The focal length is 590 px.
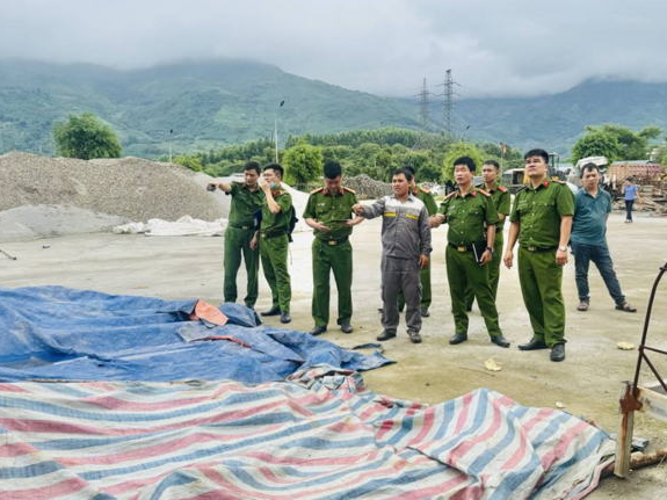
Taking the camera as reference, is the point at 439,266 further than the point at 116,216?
No

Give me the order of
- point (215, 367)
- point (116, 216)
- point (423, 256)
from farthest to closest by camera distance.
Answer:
1. point (116, 216)
2. point (423, 256)
3. point (215, 367)

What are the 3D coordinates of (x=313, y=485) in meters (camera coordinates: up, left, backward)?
(-1.11, 0.09, -2.78)

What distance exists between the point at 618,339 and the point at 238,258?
14.3ft

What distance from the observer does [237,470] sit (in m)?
2.71

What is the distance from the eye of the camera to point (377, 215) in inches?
235

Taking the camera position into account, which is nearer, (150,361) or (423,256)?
(150,361)

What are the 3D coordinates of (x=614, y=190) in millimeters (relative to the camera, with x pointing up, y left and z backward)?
(2954, -14005, -28248)

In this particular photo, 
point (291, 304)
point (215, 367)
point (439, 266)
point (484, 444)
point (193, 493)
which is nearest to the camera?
point (193, 493)

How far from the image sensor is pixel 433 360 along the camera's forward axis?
4.99 meters

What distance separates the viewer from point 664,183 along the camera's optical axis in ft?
90.1

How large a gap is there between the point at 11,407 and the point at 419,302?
3.67 meters

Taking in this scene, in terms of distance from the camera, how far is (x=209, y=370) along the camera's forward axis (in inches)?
173

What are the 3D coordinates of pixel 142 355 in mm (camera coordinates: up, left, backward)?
(-837, 1509, -4782)

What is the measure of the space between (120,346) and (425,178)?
74.8 m

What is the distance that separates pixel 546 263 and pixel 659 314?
2.26 meters

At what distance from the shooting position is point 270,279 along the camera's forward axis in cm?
713

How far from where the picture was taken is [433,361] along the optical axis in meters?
4.96

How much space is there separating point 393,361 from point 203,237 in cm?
1251

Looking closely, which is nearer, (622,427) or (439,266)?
(622,427)

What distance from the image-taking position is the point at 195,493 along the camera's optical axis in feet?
8.05

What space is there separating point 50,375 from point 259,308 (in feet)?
11.4

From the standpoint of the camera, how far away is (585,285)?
681 cm
